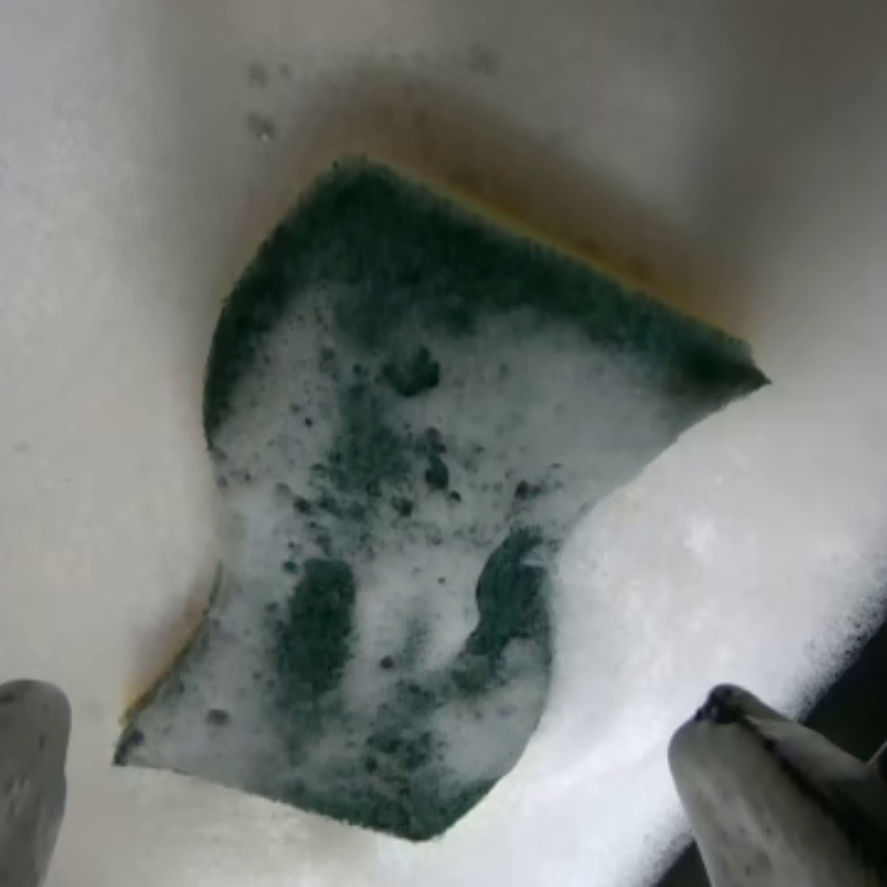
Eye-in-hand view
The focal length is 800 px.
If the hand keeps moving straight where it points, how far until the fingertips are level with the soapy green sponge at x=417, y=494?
about 0.040 metres
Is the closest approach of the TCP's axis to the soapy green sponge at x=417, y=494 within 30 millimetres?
yes
